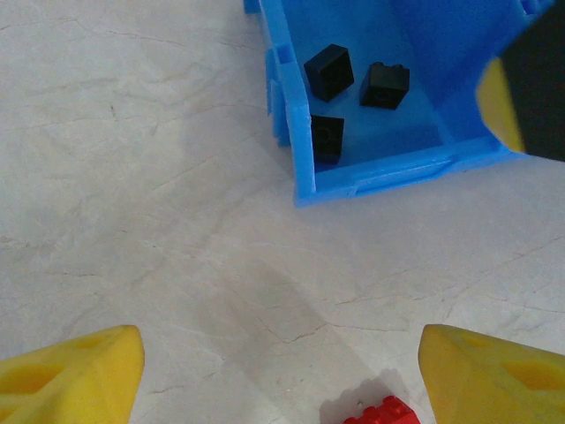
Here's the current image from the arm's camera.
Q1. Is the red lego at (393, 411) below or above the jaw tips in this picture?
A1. below

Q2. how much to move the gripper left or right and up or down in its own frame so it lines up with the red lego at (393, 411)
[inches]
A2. 3.0 in to the right, then 5.7 in down

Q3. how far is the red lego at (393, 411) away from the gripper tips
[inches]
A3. 7.2 in

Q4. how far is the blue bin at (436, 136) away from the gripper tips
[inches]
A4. 10.3 in

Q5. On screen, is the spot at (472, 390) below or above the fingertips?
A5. below

